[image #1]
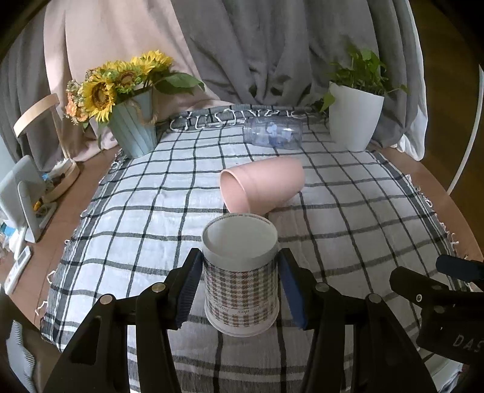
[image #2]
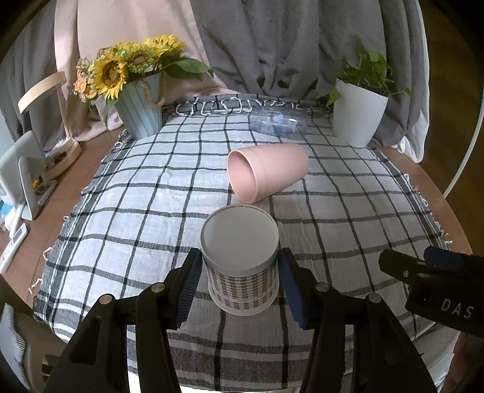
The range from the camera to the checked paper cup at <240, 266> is 103 millimeters.
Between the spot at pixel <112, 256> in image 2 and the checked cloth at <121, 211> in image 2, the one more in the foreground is the spot at pixel <112, 256> in image 2.
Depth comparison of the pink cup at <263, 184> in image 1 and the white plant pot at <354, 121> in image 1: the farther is the white plant pot.
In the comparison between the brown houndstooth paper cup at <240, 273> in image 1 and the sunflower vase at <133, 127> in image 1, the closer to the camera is the brown houndstooth paper cup.
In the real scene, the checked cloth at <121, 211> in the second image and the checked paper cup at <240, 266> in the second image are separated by 236 millimeters, point to point.
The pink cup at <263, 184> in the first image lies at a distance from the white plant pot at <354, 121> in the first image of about 302 millimeters.
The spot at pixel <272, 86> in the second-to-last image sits 457 millimeters from the camera.
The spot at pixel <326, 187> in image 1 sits 288 millimeters from the camera.
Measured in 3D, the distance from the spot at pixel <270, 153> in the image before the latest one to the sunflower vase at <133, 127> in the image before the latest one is 327 millimeters.
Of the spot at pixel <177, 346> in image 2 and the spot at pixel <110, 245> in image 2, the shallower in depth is the spot at pixel <177, 346> in image 2.
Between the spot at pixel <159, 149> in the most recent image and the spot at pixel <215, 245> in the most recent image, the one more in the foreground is the spot at pixel <215, 245> in the most recent image.
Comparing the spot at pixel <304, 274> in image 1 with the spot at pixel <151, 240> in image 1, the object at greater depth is the spot at pixel <151, 240> in image 1.
